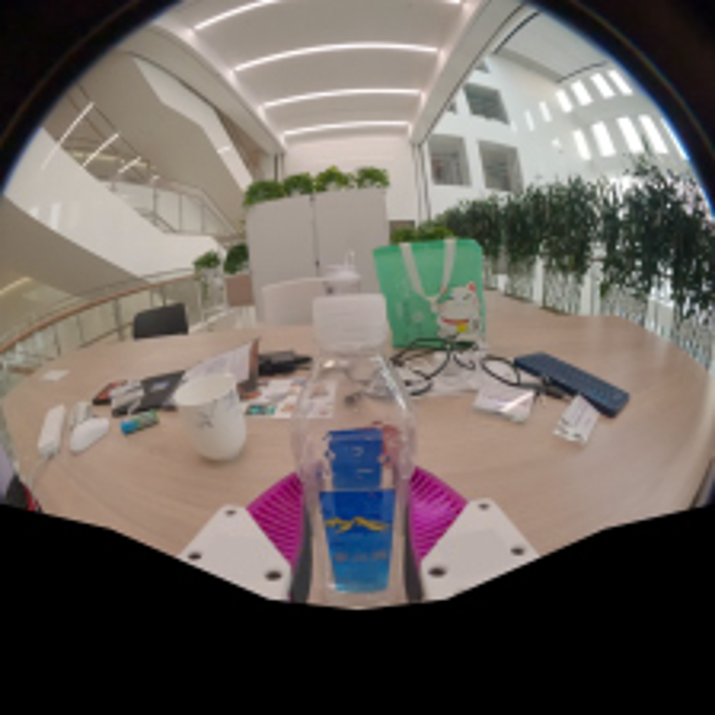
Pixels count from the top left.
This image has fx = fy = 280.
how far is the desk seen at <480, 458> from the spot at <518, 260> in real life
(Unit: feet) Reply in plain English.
The desk seen at <480, 458> lies at a distance from the spot at <518, 260> of about 11.8 feet.
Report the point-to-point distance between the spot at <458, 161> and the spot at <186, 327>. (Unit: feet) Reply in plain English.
The spot at <186, 327> lies at a distance from the spot at <458, 161> of about 24.2 feet.
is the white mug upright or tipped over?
upright
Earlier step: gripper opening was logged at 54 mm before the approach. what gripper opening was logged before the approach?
54 mm
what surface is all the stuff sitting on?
light wooden table
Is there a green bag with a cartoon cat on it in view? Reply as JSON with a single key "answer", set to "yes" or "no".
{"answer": "yes"}
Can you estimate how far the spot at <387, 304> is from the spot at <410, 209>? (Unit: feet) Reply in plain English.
Between the spot at <410, 209> and the spot at <387, 304>, the distance is 24.4 feet.
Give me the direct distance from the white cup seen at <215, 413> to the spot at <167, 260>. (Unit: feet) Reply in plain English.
The real-world distance between the white cup seen at <215, 413> and the spot at <167, 260> is approximately 16.9 feet.
